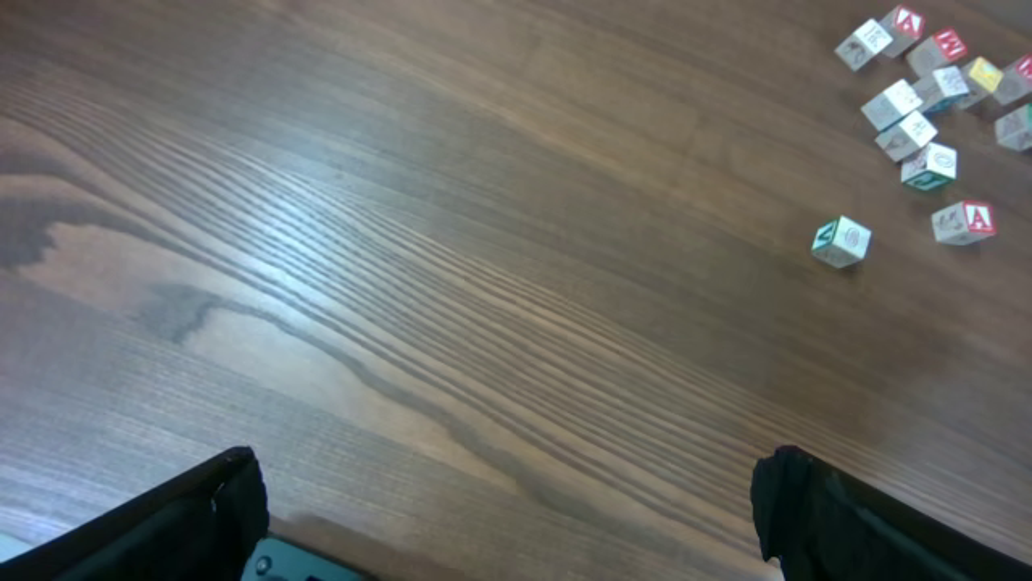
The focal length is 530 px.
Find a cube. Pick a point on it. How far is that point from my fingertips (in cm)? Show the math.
Where the fingertips would meet: pixel (511, 476), depth ≈ 9.5 cm
Cube: pixel (961, 223), depth ≈ 46.6 cm
Ahead = object depth - fingertip depth = 46.6 - 9.5 = 37.1 cm
Right of the fingertips ≈ 40.1 cm
Down from the fingertips ≈ -9.5 cm
Straight-line distance = sqrt(ahead^2 + right^2 + down^2) = sqrt(37.1^2 + 40.1^2 + (-9.5)^2) = 55.4 cm
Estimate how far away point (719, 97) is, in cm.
49.4
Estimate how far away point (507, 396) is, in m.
0.395
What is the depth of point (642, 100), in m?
0.479
